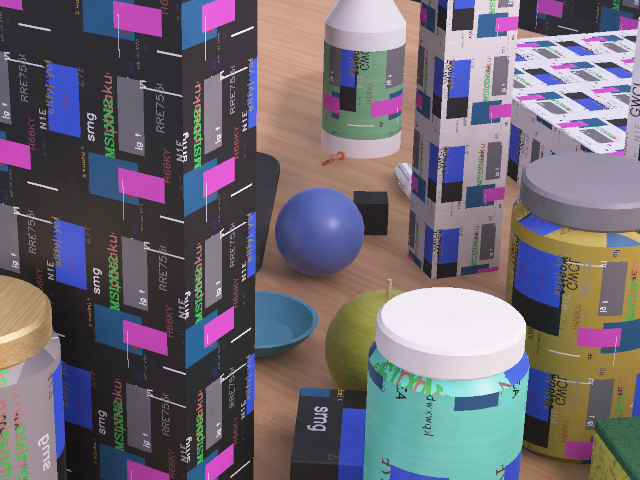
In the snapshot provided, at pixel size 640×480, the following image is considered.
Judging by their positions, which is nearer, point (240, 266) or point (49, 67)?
point (49, 67)

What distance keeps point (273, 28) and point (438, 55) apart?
0.610 metres

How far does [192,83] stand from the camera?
590mm

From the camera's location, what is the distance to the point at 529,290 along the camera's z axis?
729mm

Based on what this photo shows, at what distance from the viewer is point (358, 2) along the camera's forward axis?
44.17 inches

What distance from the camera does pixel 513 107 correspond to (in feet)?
3.631

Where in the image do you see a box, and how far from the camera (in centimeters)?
[329,435], 73.3 centimeters

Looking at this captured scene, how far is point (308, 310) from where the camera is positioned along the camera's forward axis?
2.873 ft

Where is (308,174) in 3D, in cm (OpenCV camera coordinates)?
(-0.9, -4.9, 112.2)

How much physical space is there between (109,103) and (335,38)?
54.1 cm

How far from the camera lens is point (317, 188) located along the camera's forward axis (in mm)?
941

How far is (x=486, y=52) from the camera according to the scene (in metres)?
0.905

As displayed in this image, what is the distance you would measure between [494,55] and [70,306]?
36.0cm

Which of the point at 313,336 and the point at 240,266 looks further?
the point at 313,336

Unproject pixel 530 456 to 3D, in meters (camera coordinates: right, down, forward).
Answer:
(0.107, 0.110, 0.761)

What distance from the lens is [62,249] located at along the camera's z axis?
0.646m

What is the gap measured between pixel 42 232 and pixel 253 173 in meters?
0.095

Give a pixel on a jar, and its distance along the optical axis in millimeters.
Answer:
[577,297], 714 millimeters

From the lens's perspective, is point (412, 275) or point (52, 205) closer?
point (52, 205)
